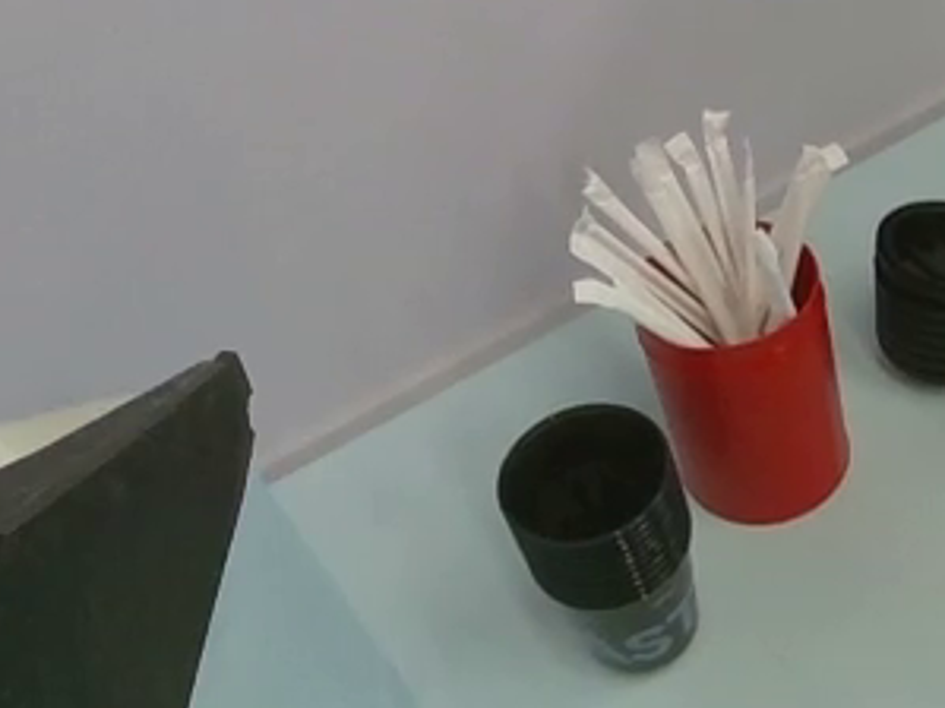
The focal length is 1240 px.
If every pixel's x is replaced by image width minus x, does the black cup at <554, 491> then sit to the right or left of the red cup at <750, 412>?

right

Reading this photo right to left, which comes first, the red cup at <750, 412> or the black cup at <554, 491>?

the red cup

